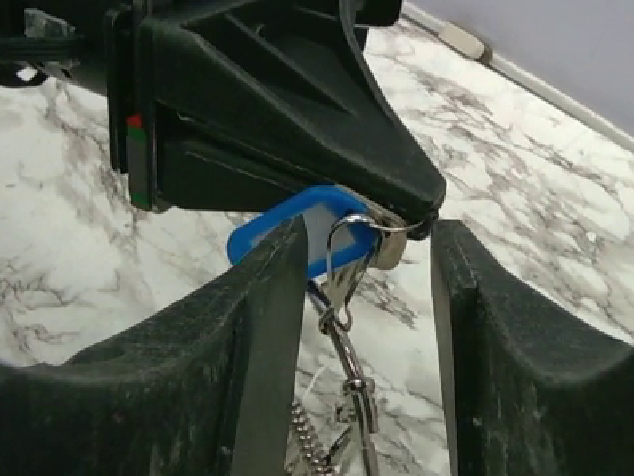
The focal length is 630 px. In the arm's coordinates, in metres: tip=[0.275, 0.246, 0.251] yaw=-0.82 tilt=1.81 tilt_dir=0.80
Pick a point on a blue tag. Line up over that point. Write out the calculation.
Blue tag: pixel (321, 205)
Spot straight below the gripper: (367, 233)
Offset right in the picture ≈ -0.012 m
Offset up in the picture ≈ 0.007 m
Picture right, in the arm's axes = (cos(yaw), sin(yaw)) = (cos(-0.82), sin(-0.82)) = (0.682, -0.731)
Picture up, in the arm's axes = (-sin(yaw), cos(yaw)) = (0.731, 0.682)
Move = offset right * picture right + offset up * picture up = -0.012 * (0.682, -0.731) + 0.007 * (0.731, 0.682) = (-0.003, 0.014) m
New position = tip + move = (0.275, 0.246) + (-0.003, 0.014) = (0.272, 0.260) m
Length of the move = sqrt((-0.003)^2 + 0.014^2) = 0.014 m
Lined up before the move (within 0.02 m)? 0.014 < 0.02, so yes
